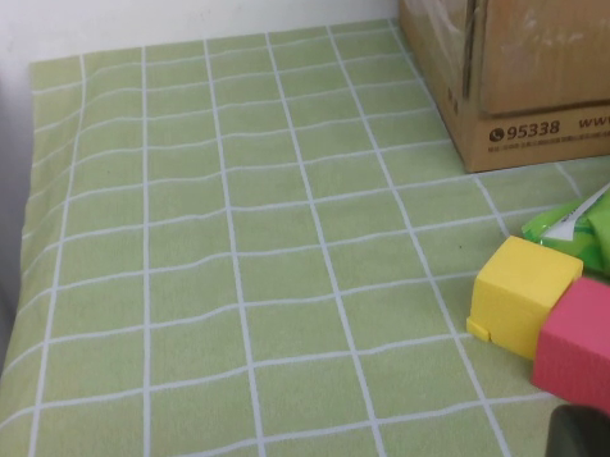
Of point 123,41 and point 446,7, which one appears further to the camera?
point 123,41

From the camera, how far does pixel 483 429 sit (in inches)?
12.94

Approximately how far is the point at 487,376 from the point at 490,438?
0.111 feet

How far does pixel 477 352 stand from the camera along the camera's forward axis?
0.362 meters

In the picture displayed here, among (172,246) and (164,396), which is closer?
(164,396)

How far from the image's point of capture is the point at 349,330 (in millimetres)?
379

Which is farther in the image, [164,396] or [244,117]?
[244,117]

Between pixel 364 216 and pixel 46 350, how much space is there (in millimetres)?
189

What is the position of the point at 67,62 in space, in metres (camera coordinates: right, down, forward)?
(-0.195, -0.137, 0.646)

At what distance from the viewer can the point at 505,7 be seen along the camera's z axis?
1.308ft

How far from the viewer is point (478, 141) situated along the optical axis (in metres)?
0.457

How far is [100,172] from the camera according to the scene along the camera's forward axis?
50.8cm

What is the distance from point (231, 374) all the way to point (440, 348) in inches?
3.93

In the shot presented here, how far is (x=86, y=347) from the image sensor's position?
1.258ft

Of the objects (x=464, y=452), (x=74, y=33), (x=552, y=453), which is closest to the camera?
(x=552, y=453)

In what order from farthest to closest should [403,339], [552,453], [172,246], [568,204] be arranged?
[172,246], [568,204], [403,339], [552,453]

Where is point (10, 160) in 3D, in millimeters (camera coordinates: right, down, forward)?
(-267, -61, 710)

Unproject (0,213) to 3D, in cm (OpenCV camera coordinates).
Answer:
(-29.2, -1.4, 74.6)

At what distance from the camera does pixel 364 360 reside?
363mm

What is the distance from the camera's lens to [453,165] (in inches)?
19.07

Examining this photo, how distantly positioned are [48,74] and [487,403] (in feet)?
1.512

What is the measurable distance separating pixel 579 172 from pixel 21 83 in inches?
18.01

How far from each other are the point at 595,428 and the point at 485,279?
0.827 ft
